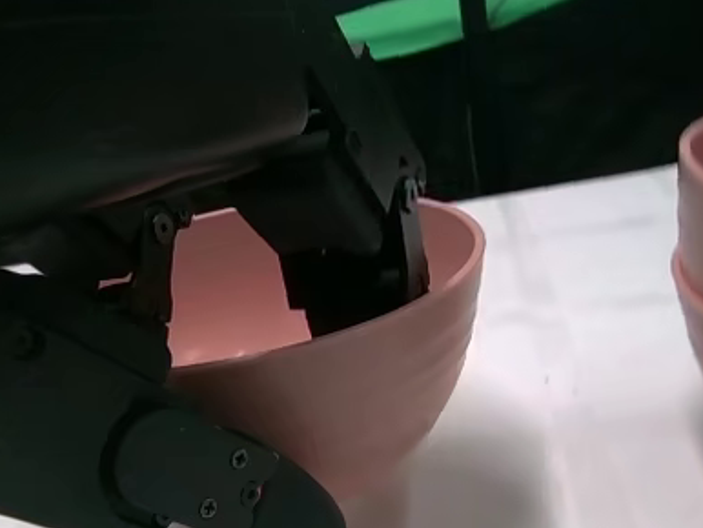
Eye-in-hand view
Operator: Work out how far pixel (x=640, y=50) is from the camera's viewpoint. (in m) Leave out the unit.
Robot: 0.842
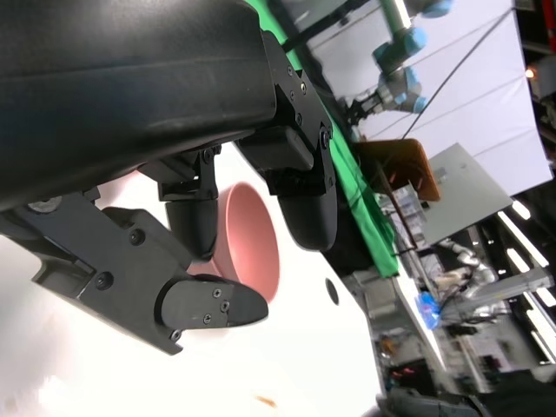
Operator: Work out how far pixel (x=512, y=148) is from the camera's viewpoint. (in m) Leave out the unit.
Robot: 2.344
